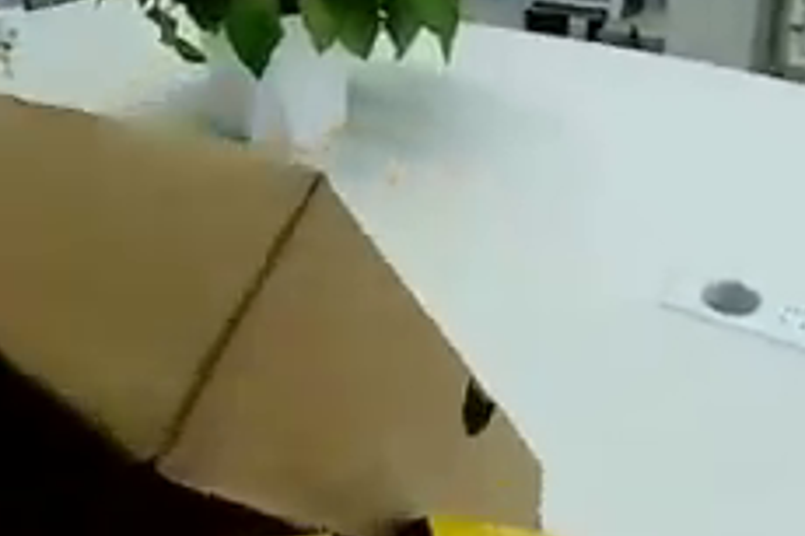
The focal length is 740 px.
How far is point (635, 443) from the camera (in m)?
0.328
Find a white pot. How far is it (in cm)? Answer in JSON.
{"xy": [295, 103], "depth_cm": 69.8}
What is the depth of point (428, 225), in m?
0.543
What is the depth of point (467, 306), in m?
0.445
